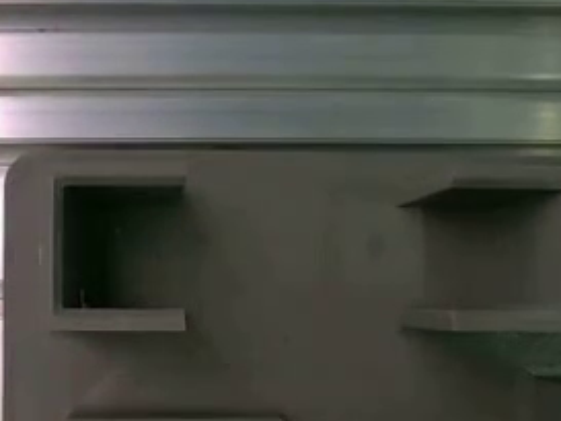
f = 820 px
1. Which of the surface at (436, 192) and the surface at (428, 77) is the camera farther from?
surface at (428, 77)
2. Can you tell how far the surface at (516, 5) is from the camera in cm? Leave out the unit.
25.1
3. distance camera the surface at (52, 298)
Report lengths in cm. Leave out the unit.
17.4
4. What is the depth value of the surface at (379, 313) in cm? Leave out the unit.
22.8
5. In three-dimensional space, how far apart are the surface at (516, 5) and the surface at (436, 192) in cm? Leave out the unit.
7.4
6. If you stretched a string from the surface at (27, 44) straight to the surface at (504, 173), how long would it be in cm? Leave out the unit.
13.1
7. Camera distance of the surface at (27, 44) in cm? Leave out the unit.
22.6
